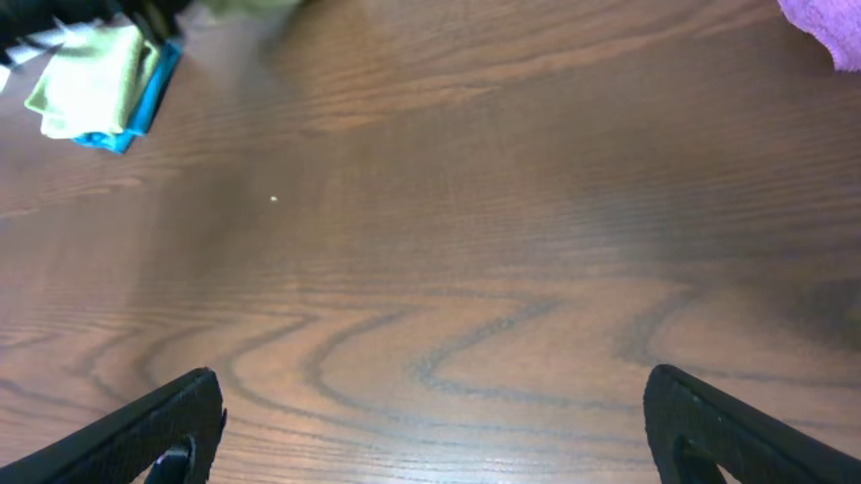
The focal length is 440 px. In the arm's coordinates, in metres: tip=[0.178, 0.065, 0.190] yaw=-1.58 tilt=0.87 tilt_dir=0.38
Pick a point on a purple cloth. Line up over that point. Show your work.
Purple cloth: pixel (841, 31)
Going straight down, the gripper lands at: (564, 404)
Offset right in the picture ≈ 0.181 m
Offset up in the picture ≈ 0.206 m
Picture right, in the arm's axes = (cos(yaw), sin(yaw)) = (cos(-1.58), sin(-1.58)) = (-0.009, -1.000)
Picture up, in the arm's axes = (-sin(yaw), cos(yaw)) = (1.000, -0.009)
Move = offset right * picture right + offset up * picture up = 0.181 * (-0.009, -1.000) + 0.206 * (1.000, -0.009) = (0.204, -0.183) m
New position = tip + move = (0.178, 0.065) + (0.204, -0.183) = (0.382, -0.118) m
Distance to move = sqrt(0.204^2 + (-0.183)^2) = 0.274 m
Already lined up (within 0.02 m)? 0.274 >= 0.02, so no
